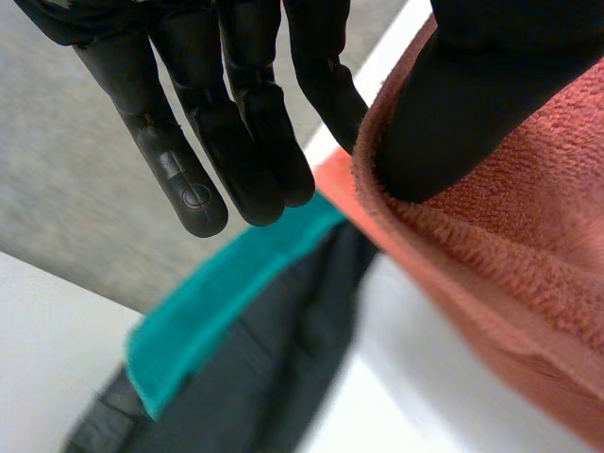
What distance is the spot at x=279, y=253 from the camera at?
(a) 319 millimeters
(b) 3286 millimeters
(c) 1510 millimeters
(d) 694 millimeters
a
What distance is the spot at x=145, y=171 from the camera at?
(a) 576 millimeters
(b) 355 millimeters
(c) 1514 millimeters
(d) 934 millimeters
a
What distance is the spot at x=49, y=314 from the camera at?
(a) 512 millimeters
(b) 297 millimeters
a
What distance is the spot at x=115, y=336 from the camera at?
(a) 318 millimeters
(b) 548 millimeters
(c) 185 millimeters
b
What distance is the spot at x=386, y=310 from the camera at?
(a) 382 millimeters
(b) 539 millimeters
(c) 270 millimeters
c
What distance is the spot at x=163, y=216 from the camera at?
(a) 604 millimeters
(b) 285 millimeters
a
